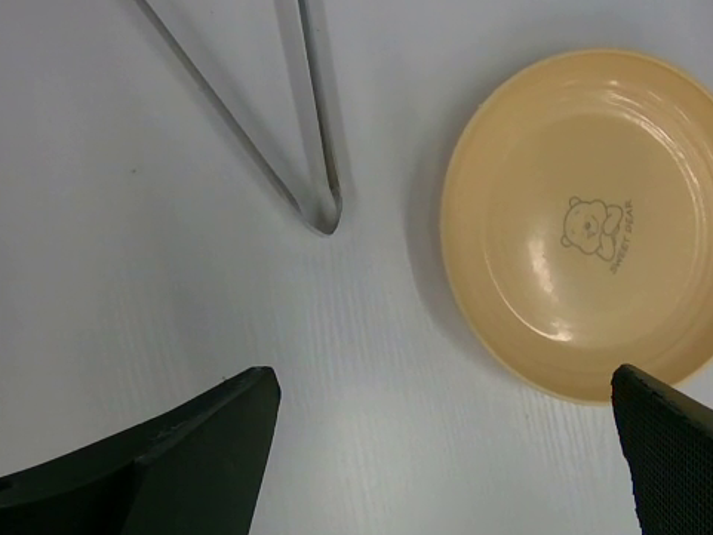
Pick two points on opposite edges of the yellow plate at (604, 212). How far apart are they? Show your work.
Real span: about 19.6 cm
Edge pixels: (602, 51), (602, 400)
Span in pixels = 400 - 51 = 349 px
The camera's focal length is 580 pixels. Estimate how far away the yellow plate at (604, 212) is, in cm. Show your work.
Distance = focal length * real span / span in pixels = 580 * 19.6 / 349 = 32.6 cm
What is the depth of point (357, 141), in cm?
31.7
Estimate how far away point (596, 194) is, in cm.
34.2
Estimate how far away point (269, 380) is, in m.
0.15
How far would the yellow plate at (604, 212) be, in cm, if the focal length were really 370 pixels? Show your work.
Distance = focal length * real span / span in pixels = 370 * 19.6 / 349 = 20.8 cm
